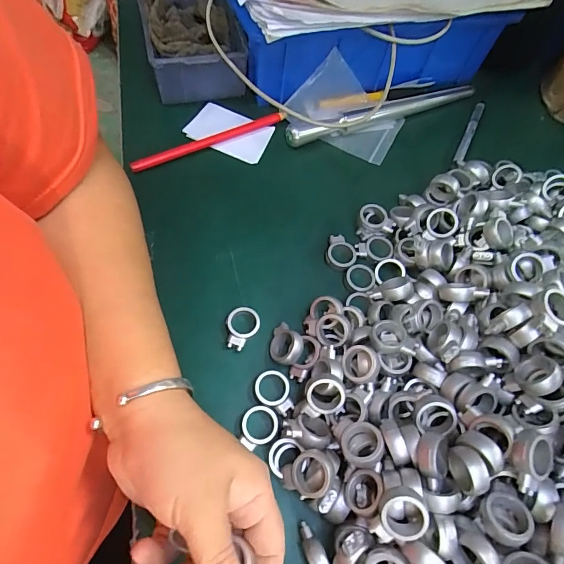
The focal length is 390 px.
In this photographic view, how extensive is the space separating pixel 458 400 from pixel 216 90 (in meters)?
0.369

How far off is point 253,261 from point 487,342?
0.190 meters

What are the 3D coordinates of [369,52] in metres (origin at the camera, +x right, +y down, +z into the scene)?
(0.086, -0.225, 0.388)

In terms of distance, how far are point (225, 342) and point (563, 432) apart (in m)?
0.237

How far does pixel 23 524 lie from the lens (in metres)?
0.183

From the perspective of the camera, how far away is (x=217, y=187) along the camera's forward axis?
0.390 m

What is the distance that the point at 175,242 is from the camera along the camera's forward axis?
0.355 meters

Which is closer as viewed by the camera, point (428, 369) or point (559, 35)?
point (428, 369)

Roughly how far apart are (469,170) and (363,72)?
154mm

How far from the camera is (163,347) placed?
23.2cm

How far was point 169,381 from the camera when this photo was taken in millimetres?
218

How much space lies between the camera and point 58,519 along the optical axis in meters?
0.215

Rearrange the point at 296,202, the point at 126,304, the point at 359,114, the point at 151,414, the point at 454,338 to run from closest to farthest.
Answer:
1. the point at 151,414
2. the point at 126,304
3. the point at 454,338
4. the point at 296,202
5. the point at 359,114

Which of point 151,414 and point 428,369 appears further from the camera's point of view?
point 428,369

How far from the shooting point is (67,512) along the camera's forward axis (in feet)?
0.736

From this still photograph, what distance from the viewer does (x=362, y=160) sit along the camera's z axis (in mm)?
406

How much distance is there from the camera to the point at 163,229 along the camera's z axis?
359mm

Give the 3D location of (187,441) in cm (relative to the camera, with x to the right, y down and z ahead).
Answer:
(-4.7, 8.0, 19.8)

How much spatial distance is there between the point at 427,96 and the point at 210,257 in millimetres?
308

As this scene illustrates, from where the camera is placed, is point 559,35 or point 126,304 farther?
point 559,35

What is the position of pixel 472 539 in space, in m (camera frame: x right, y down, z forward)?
(0.105, 0.142, 0.217)

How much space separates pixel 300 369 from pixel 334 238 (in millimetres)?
122

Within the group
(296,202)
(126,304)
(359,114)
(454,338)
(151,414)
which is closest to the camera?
(151,414)
